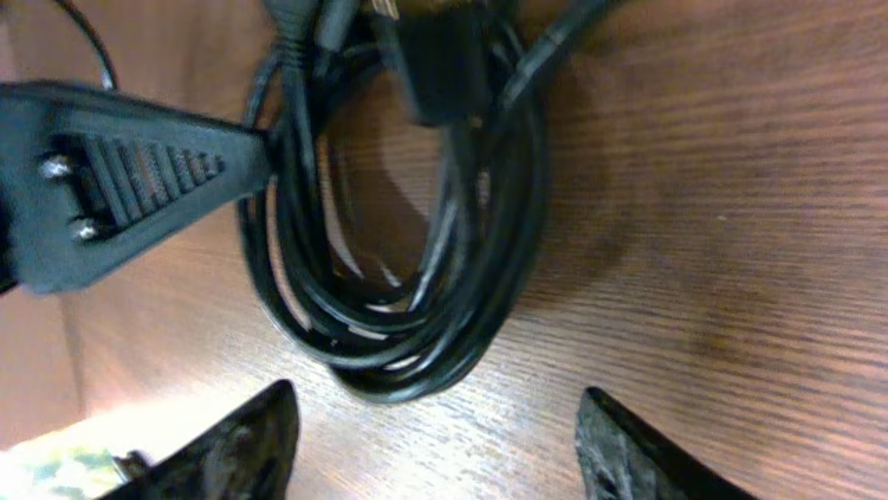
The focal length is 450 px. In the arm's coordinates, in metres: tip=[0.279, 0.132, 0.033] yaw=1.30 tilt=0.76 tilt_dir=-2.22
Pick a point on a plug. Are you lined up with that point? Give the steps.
Plug: pixel (430, 29)
Going straight down, the gripper lands at: (544, 352)
Offset right in the picture ≈ 0.007 m (as if seen from straight overhead; perspective puts the point's pixel left of the landing spot)
Offset up in the picture ≈ 0.072 m
Picture right, in the arm's axes = (cos(yaw), sin(yaw)) = (cos(1.30), sin(1.30)) = (0.267, 0.964)
Picture up, in the arm's axes = (-sin(yaw), cos(yaw)) = (-0.964, 0.267)
Move = offset right × picture right + offset up × picture up = 0.007 × (0.267, 0.964) + 0.072 × (-0.964, 0.267) = (-0.068, 0.026) m
Goal = tip + move = (0.279, 0.132) + (-0.068, 0.026) = (0.211, 0.158) m
Distance to move = √((-0.068)² + 0.026²) = 0.073 m
Lined up (within 0.02 m)? 0.073 ≥ 0.02, so no
